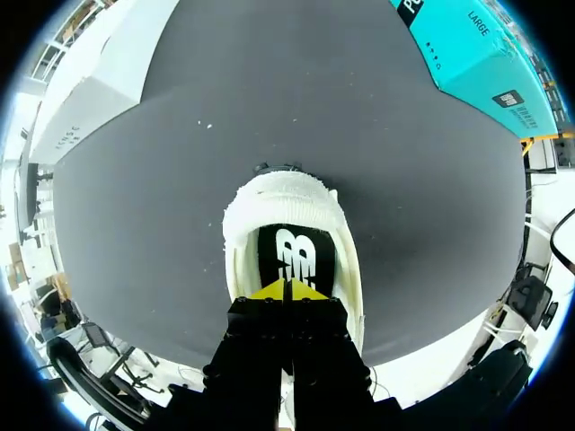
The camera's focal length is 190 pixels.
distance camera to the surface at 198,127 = 16.9cm
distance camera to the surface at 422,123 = 16.7cm
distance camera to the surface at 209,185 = 17.5cm
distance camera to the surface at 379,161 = 17.2cm
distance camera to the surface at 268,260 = 12.1cm
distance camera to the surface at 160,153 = 17.1cm
